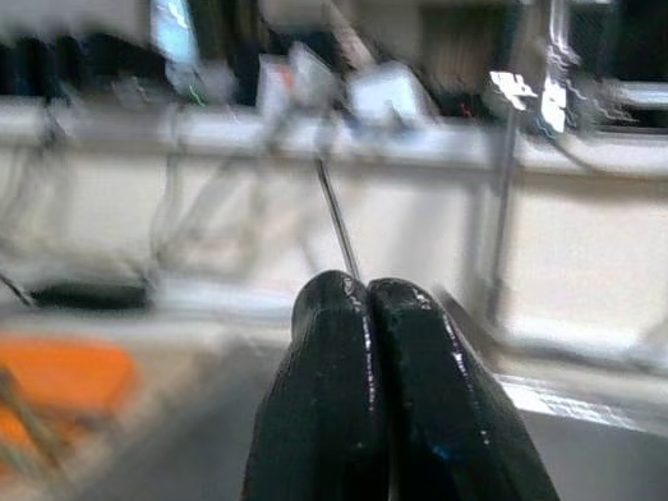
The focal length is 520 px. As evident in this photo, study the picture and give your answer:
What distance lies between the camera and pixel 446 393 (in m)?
0.064

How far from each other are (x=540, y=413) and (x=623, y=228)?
0.198 m

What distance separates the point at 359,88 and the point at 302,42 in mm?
117

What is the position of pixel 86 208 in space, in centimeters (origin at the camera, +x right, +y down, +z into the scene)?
(-31.4, -5.2, 63.9)

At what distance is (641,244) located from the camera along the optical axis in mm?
500

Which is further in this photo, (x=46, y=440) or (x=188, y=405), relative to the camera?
(x=188, y=405)

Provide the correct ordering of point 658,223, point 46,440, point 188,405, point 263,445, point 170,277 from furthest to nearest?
point 170,277
point 658,223
point 188,405
point 46,440
point 263,445

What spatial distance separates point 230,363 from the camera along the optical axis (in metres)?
0.492

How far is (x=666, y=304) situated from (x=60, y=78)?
74.8cm

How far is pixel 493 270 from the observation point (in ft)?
1.587

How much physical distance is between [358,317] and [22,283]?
71.1 centimetres

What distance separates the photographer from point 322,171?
1.841ft

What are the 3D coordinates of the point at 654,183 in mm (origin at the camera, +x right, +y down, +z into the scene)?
(297, -62, 486)

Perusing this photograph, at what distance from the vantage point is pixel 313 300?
0.083 meters

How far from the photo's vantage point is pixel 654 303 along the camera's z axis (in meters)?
0.506

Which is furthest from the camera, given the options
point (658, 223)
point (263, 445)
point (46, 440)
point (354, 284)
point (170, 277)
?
point (170, 277)

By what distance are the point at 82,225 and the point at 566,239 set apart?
56.4cm

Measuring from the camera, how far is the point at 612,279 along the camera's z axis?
0.510 metres

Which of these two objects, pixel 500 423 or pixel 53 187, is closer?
pixel 500 423

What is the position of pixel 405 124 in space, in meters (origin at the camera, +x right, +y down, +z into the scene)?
(0.067, -0.119, 0.492)

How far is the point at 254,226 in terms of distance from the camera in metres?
0.589

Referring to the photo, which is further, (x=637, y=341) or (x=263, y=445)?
(x=637, y=341)

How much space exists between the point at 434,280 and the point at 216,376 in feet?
0.808
